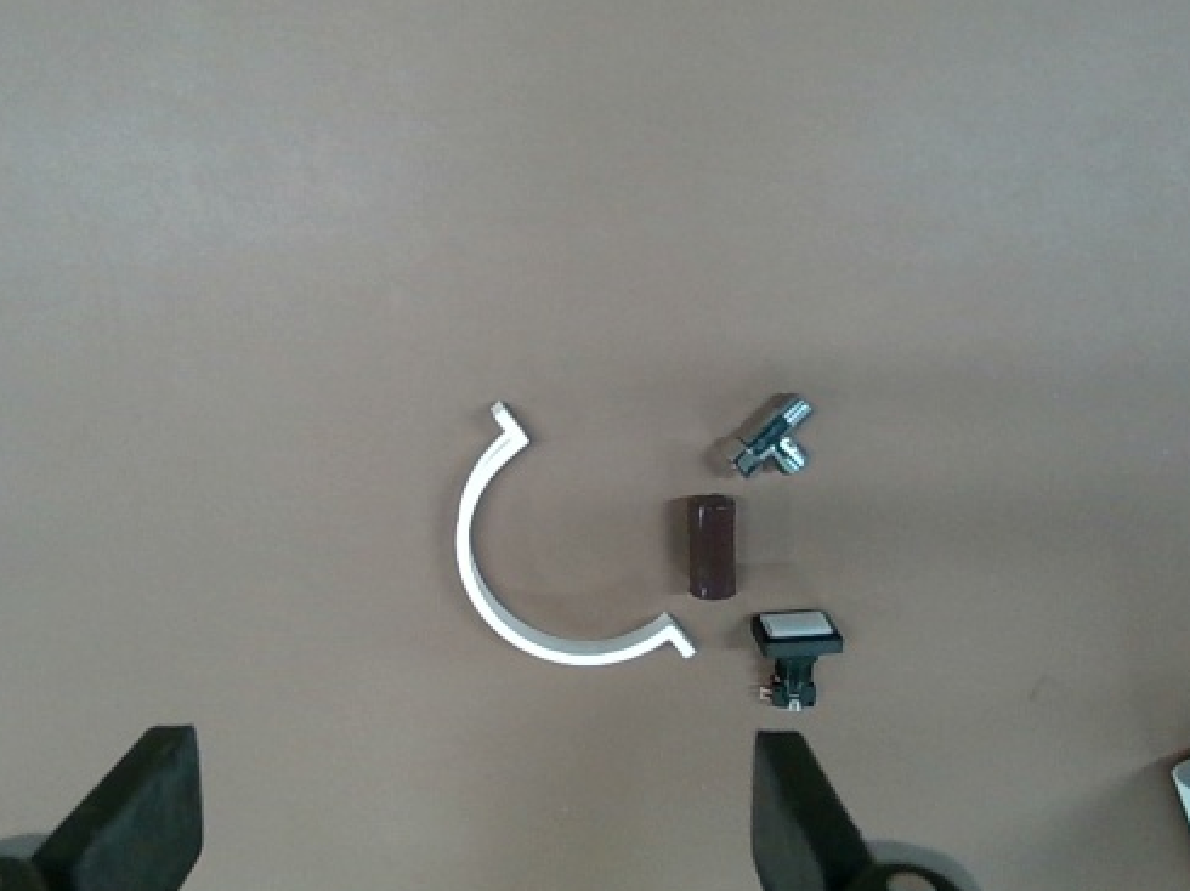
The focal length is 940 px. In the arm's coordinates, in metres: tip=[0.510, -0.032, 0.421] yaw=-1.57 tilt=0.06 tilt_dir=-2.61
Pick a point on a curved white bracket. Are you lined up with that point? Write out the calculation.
Curved white bracket: pixel (535, 642)
Spot straight below the gripper: (496, 434)
Error right in the image: about 0.020 m
Error up in the image: about -0.134 m
Image right, in the arm's axes = (cos(yaw), sin(yaw)) = (cos(-1.57), sin(-1.57)) = (0.001, -1.000)
Image up, in the arm's axes = (-sin(yaw), cos(yaw)) = (1.000, 0.001)
Move = error right * image right + error up * image up = 0.020 * (0.001, -1.000) + (-0.134) * (1.000, 0.001) = (-0.134, -0.020) m
Target = tip + move = (0.510, -0.032) + (-0.134, -0.020) = (0.376, -0.052) m
Length of the move = sqrt((-0.134)^2 + (-0.020)^2) = 0.135 m
Lined up (within 0.02 m)? 0.135 >= 0.02, so no
